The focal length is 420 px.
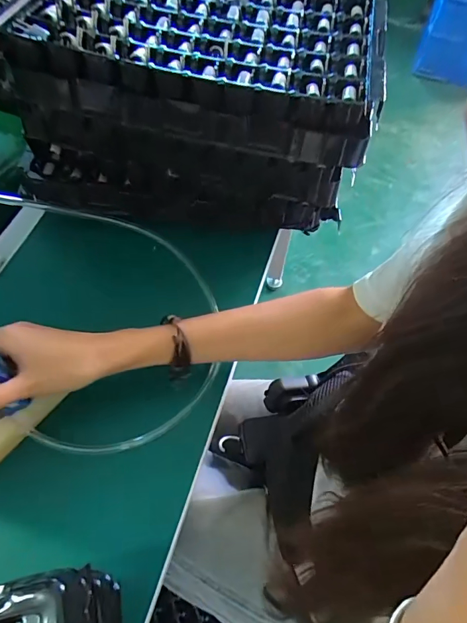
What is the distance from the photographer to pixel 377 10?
0.421 metres

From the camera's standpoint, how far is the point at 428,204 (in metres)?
1.854

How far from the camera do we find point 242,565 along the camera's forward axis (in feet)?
1.382

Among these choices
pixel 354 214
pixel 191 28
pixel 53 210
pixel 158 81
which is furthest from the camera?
pixel 354 214

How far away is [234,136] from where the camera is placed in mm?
403

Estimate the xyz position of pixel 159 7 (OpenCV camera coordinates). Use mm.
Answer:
(-74, -308, 440)

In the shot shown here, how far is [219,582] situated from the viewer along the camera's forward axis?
41.9 centimetres

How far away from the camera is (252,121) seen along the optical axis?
394mm

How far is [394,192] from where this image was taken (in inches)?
69.18

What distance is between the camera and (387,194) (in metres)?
1.741

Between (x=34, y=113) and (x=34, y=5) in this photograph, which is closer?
(x=34, y=5)

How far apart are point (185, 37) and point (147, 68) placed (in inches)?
2.77

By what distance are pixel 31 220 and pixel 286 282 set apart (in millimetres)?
1015

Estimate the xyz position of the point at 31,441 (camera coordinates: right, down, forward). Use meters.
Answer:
(-0.187, 0.121, 0.392)

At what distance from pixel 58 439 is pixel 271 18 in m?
0.466

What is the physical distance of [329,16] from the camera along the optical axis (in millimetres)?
438

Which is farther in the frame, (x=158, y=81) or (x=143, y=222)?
(x=143, y=222)

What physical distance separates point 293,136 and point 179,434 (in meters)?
0.304

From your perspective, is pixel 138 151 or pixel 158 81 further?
pixel 138 151

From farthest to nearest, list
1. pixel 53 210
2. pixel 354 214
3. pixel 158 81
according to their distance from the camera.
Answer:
pixel 354 214 > pixel 53 210 > pixel 158 81

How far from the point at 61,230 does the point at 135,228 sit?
89 mm

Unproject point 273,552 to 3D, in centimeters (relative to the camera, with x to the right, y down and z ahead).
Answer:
(4.3, 25.2, 42.6)
